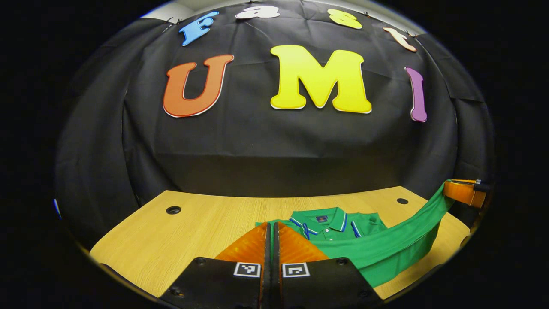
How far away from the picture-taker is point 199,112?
1.271ft

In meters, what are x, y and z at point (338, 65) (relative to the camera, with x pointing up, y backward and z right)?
(0.363, -0.339, 0.229)

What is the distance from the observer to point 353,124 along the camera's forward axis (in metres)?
0.402

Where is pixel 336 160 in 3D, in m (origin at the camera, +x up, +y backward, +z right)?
(-0.016, -0.437, 0.219)

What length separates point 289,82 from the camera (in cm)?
36.7

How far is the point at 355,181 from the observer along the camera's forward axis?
0.469 meters

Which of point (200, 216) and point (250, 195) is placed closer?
point (200, 216)

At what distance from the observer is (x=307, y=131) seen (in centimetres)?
40.7

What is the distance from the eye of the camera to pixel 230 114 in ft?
1.284

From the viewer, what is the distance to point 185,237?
0.243m

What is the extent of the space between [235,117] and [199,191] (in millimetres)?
350

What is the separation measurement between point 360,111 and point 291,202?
0.437 meters

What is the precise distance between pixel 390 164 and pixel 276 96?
1.987ft

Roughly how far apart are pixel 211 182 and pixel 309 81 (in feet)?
1.688

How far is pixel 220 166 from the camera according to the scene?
0.438m
